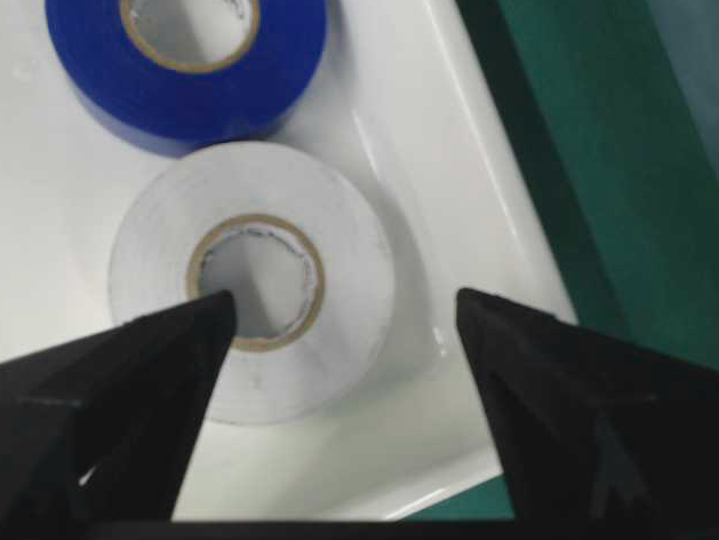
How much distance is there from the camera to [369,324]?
0.194m

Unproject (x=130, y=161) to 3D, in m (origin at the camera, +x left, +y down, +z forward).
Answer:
(0.065, -0.031, 0.211)

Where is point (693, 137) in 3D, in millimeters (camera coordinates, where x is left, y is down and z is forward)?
(-112, -44, 250)

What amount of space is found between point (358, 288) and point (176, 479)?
3.18 inches

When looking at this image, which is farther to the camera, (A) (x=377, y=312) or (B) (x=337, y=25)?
(B) (x=337, y=25)

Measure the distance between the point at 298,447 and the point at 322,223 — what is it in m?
0.064

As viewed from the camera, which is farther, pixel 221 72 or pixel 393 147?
pixel 393 147

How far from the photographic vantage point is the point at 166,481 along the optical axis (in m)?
0.122

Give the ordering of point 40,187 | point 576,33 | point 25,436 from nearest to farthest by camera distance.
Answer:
point 25,436, point 40,187, point 576,33

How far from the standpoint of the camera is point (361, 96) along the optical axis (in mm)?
222

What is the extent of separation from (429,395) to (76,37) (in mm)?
135

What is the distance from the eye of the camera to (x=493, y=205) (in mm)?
191

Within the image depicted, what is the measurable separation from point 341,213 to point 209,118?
0.138 ft

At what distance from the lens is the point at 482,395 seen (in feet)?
0.466

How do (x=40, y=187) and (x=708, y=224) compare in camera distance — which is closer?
(x=40, y=187)

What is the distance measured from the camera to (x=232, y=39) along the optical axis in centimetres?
21.2

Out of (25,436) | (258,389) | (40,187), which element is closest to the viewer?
(25,436)

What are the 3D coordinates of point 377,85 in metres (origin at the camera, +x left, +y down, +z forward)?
(-0.005, -0.054, 0.217)

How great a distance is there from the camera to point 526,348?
0.113m

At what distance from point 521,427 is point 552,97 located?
14.5 cm

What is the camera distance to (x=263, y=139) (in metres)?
0.213

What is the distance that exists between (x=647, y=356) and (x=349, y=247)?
10.3 cm

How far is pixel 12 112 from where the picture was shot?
20.7 cm
